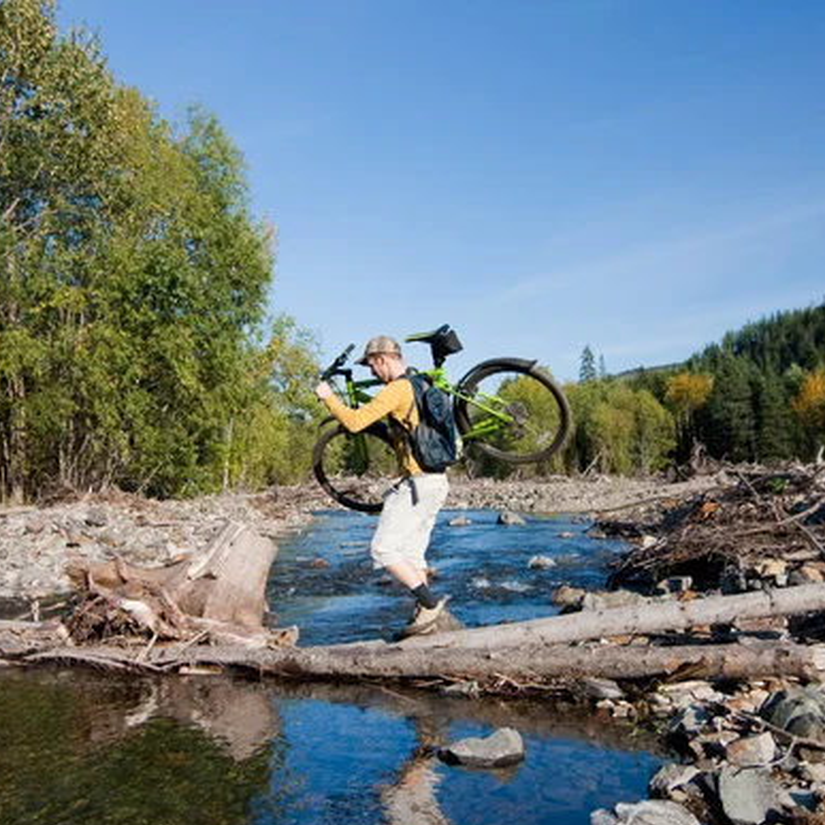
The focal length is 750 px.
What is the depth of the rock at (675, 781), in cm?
459.8
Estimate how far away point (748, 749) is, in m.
4.791
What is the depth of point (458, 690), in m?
6.684
